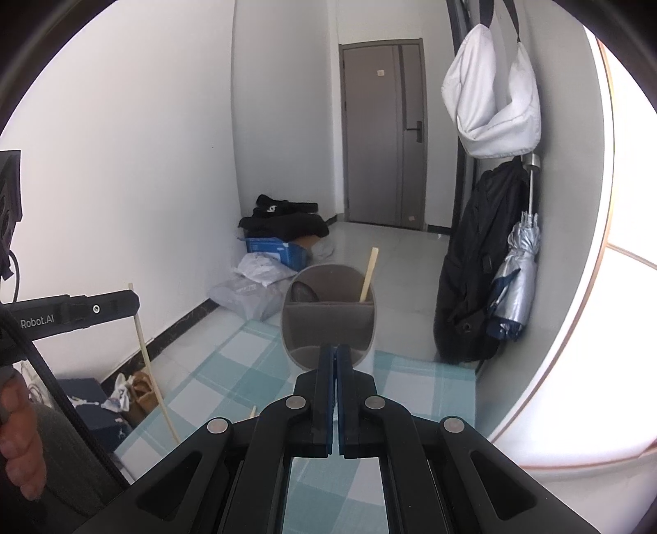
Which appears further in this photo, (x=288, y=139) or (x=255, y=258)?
(x=288, y=139)

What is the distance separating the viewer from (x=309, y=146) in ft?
6.149

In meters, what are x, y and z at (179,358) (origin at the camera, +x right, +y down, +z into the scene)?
(-0.687, 0.319, 0.933)

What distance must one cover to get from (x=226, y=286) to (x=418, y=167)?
1.944 meters

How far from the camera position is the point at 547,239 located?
30.4 centimetres

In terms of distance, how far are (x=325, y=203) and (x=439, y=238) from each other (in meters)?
1.138

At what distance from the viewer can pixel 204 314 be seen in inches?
47.09

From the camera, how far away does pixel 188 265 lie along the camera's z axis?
107.5 centimetres

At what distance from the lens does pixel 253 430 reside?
6.8 centimetres

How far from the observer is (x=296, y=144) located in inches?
67.27

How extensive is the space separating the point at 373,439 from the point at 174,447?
0.332 metres

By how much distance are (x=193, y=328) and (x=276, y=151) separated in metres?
1.247

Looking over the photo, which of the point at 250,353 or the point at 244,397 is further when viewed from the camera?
the point at 250,353

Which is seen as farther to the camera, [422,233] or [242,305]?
[422,233]

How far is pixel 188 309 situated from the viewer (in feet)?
3.639

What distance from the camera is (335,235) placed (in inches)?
88.95

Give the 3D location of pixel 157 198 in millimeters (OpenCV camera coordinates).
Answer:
(-758, -372, 833)
